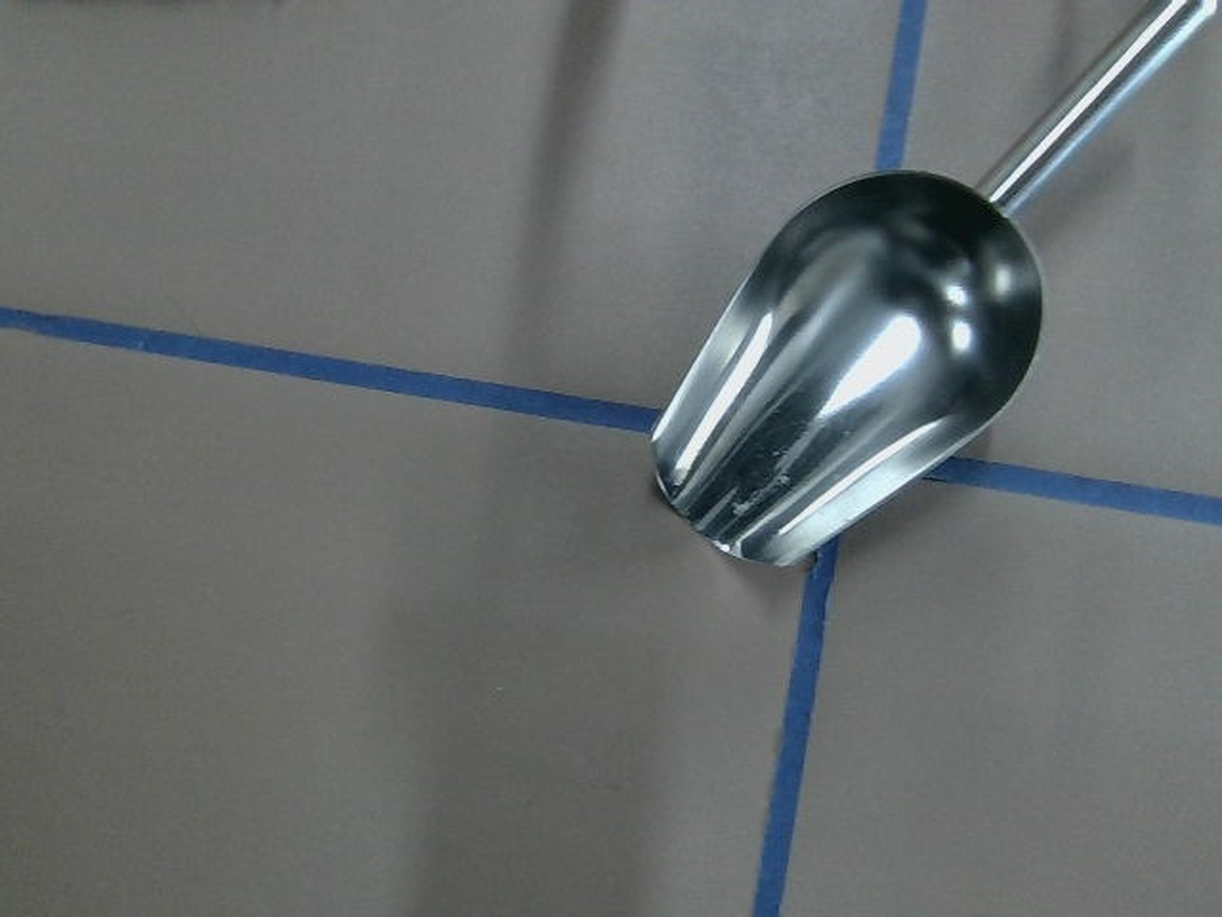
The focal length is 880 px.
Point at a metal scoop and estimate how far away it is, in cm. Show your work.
Position in the image: (875, 339)
Opposite edges: (837, 187), (1040, 323)
Apparent size = sqrt((1040 - 837)^2 + (323 - 187)^2) = 244 px
Actual size: about 8.2 cm
Depth = focal length * actual size / apparent size = 880 * 8.2 / 244 = 29.6 cm
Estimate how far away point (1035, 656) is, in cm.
32.2
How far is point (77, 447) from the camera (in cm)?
36.6
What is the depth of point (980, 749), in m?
0.321
